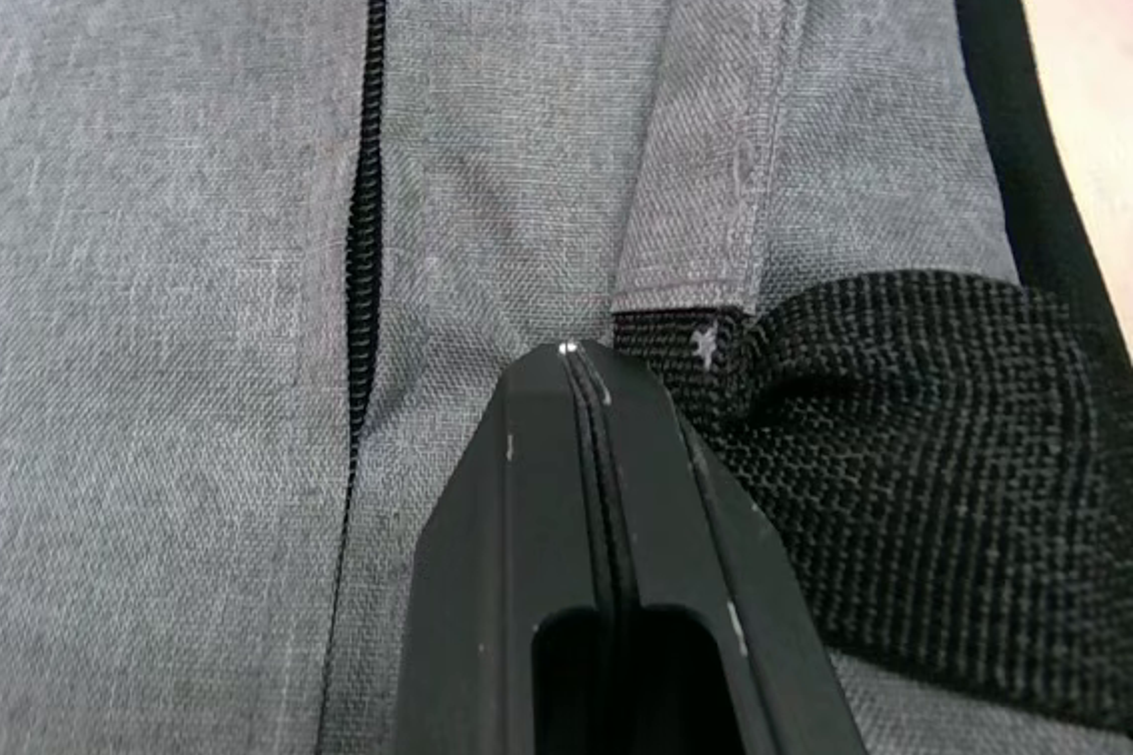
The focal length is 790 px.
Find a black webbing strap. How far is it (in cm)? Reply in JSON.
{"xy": [892, 450], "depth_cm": 7.8}
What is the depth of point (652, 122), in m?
0.105
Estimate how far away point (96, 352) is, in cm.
10.3
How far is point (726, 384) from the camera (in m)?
0.087
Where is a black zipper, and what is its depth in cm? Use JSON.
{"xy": [372, 212], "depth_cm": 10.7}
